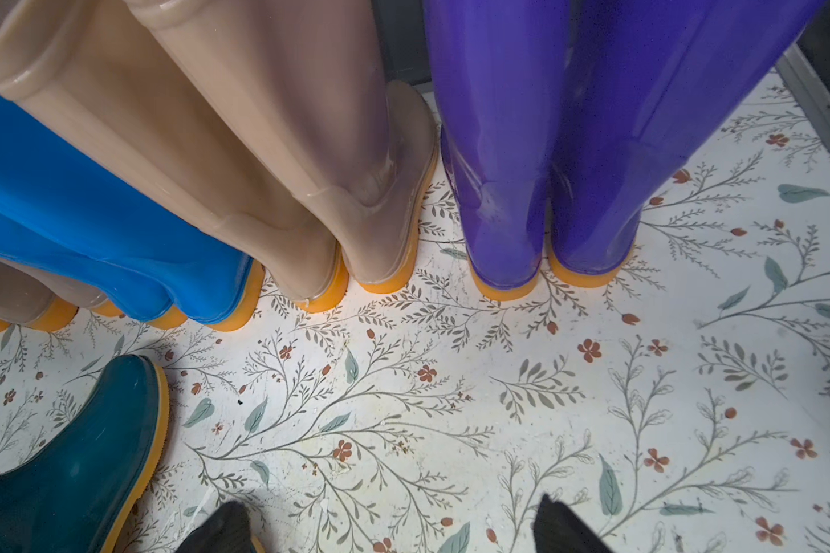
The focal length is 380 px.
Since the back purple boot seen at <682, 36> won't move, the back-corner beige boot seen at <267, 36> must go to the right in the image to meet it.
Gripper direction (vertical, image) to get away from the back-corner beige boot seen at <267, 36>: down.
